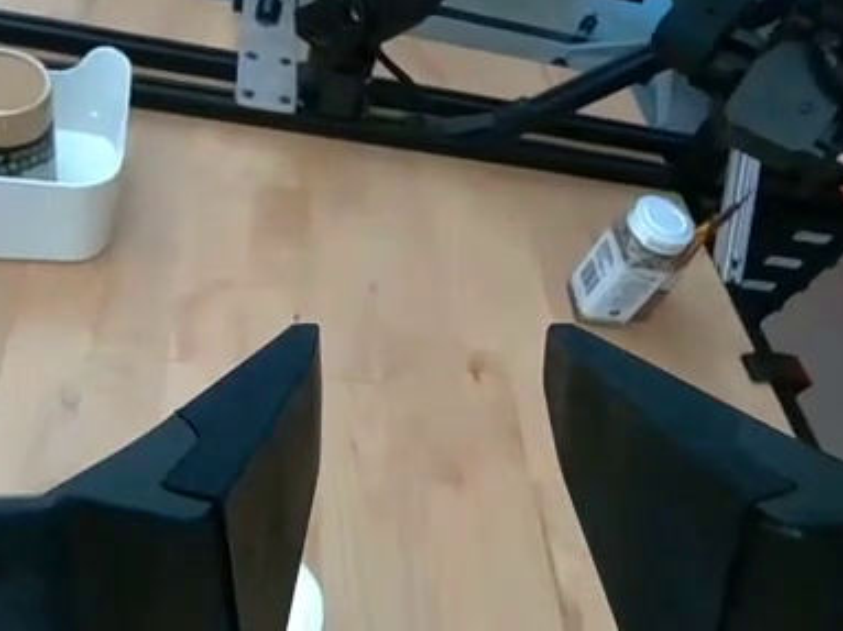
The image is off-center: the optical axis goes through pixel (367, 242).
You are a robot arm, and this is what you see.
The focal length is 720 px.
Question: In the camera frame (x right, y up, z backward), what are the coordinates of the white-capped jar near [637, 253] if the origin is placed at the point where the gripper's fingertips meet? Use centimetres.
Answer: 17.9, 1.1, -38.9

